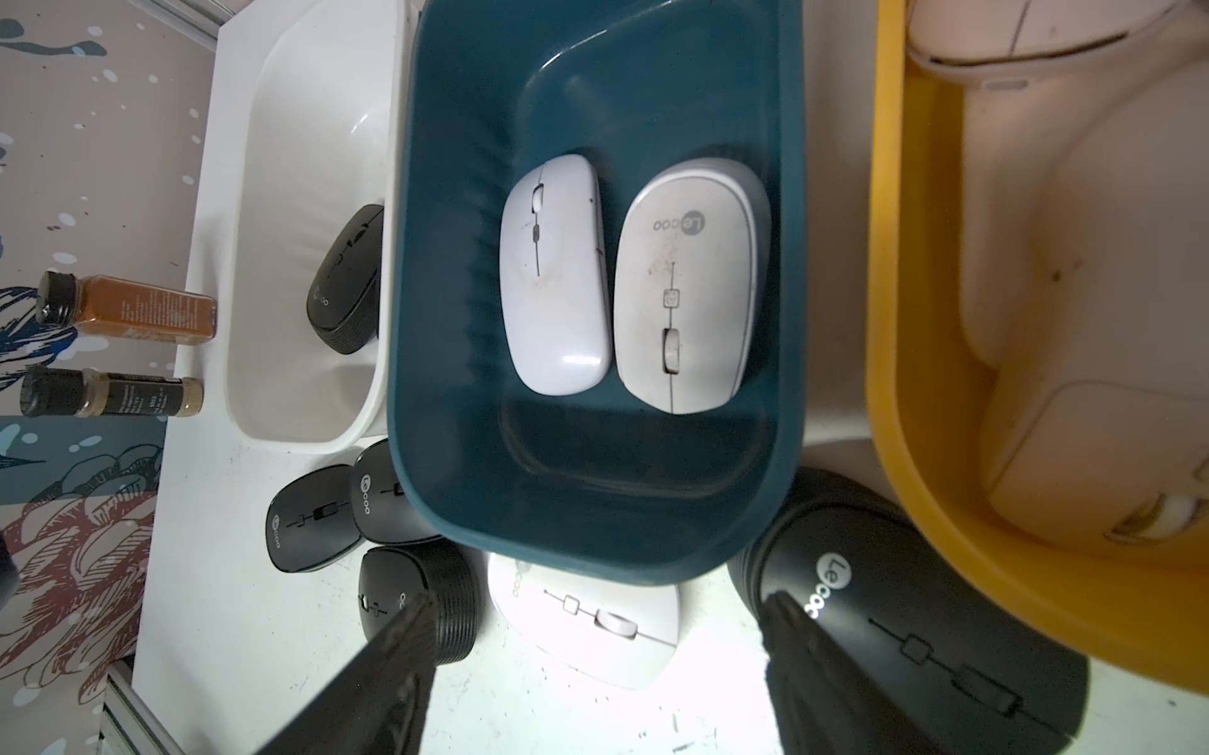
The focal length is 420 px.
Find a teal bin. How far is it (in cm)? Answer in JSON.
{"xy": [585, 483], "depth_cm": 20.1}
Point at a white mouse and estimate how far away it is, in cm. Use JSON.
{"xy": [551, 240], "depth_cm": 19.7}
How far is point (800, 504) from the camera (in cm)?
14.1
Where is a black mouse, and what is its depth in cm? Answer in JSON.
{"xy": [312, 533], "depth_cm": 27.6}
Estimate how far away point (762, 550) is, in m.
0.143
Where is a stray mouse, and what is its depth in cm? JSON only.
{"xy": [699, 218], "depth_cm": 15.8}
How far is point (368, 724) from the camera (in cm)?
6.9
